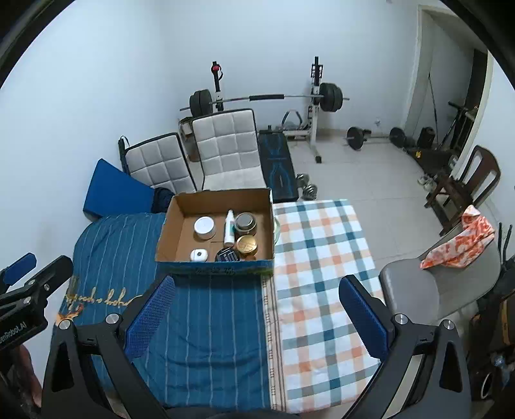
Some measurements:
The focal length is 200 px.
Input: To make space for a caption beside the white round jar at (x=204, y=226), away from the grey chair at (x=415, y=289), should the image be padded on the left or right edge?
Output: left
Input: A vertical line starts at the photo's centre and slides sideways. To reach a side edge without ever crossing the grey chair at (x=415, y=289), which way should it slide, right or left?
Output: left
